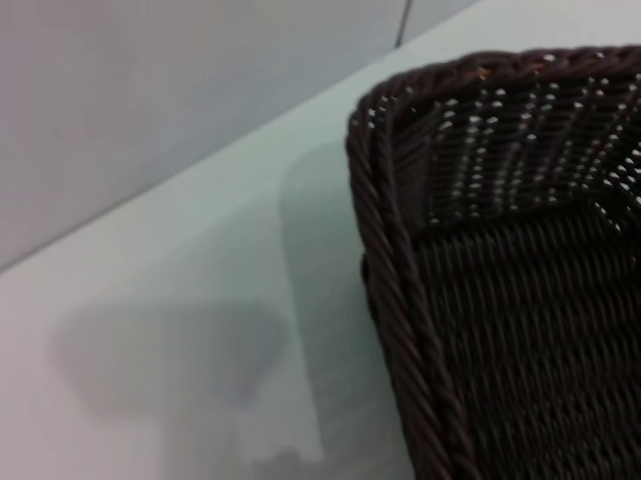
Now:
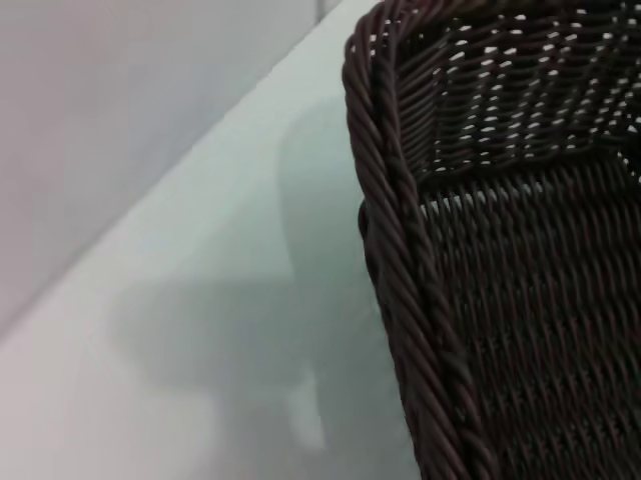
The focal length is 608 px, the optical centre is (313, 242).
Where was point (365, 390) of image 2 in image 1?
[372, 410]
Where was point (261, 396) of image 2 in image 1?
[275, 400]
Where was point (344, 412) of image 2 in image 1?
[350, 427]
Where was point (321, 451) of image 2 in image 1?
[324, 460]
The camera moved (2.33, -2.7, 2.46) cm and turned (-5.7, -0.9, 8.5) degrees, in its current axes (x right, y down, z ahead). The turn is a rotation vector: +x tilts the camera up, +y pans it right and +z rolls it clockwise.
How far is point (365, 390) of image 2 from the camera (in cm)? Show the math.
Same point in image 1: (372, 410)
Lens distortion: small
With the camera's turn undone = (372, 410) rotated by (5.7, 0.9, -8.5) degrees = (400, 336)
Disparity in y = 336 − 390 = -54 px
Pixels from centre = 336 − 242 = 94 px
Depth = (focal length × move down − pixels from centre × move ahead) ÷ disparity = (608 × (-2.7) − 94 × 2.46) ÷ (-54) = (-1641.6 − 231.24) ÷ (-54) = -1872.84 ÷ (-54) = 34.7 cm
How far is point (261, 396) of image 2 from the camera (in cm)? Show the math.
Same point in image 1: (275, 400)
Lens distortion: small
With the camera's turn undone = (275, 400) rotated by (5.7, 0.9, -8.5) degrees = (304, 340)
Disparity in y = 340 − 396 = -56 px
Pixels from centre = 340 − 242 = 98 px
Depth = (focal length × move down − pixels from centre × move ahead) ÷ disparity = (608 × (-2.7) − 98 × 2.46) ÷ (-56) = (-1641.6 − 241.08) ÷ (-56) = -1882.68 ÷ (-56) = 33.6 cm
